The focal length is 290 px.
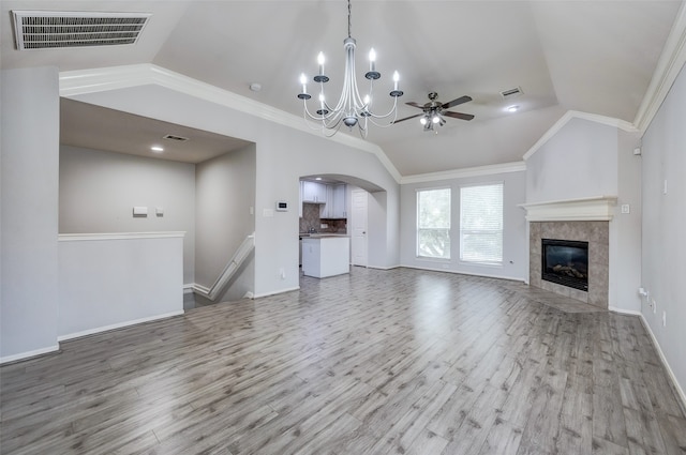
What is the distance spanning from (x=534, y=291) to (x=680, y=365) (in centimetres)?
330

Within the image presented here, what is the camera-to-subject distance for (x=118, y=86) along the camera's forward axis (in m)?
3.31

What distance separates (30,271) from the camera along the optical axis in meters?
2.67

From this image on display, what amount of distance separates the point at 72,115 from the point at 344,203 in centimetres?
683

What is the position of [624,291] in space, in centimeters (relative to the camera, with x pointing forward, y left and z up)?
(408, -395, -90)

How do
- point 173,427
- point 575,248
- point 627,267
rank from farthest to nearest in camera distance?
point 575,248 > point 627,267 > point 173,427

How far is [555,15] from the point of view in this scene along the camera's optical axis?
2.42m

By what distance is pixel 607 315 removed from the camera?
4008 mm

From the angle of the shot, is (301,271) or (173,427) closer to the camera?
(173,427)

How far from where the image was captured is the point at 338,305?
14.6 ft

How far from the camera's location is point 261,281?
15.7 feet

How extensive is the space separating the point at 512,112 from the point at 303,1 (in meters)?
4.05

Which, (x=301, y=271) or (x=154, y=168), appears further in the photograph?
(x=301, y=271)

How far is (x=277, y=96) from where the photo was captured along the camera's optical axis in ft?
14.4

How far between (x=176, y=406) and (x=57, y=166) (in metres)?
2.58

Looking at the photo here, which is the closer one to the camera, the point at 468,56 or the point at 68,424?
the point at 68,424

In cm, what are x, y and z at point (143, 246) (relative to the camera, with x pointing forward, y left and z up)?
(362, 249, -24)

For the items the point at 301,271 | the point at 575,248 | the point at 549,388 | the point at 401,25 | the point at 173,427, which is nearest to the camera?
the point at 173,427

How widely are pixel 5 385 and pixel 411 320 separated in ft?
12.5

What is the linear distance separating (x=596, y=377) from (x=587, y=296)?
110 inches

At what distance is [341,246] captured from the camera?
23.5 feet

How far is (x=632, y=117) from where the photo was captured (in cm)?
371

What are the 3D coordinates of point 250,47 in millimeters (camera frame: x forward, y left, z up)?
(3188, 1018, 1977)
